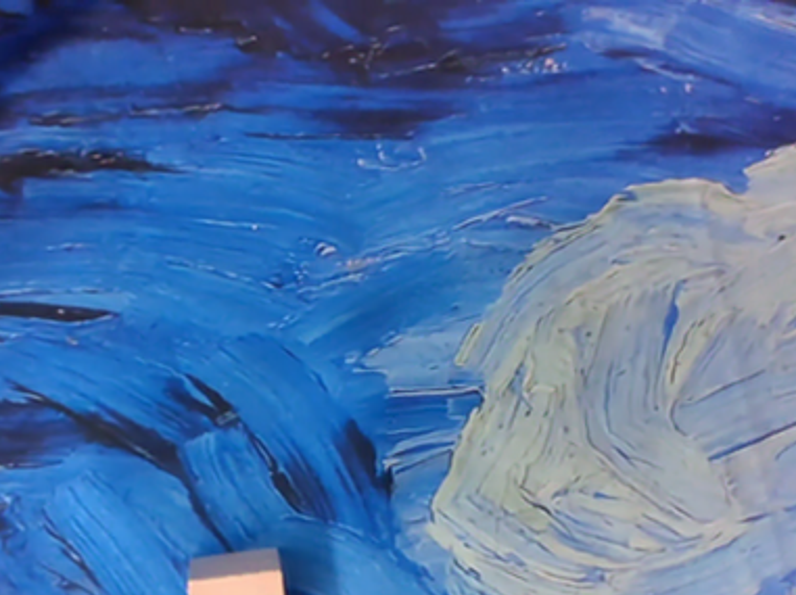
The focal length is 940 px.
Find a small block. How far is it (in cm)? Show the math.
Pixel: (235, 577)
Edges: (189, 591), (283, 578)
Span in the image = √((283 - 189)² + (591 - 578)²) = 95 px
True span ≈ 2.9 cm
Distance = focal length × true span / span in the image = 940 × 2.9 / 95 = 28.7 cm
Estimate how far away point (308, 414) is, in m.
0.322
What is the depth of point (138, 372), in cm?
31.8
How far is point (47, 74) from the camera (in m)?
0.312
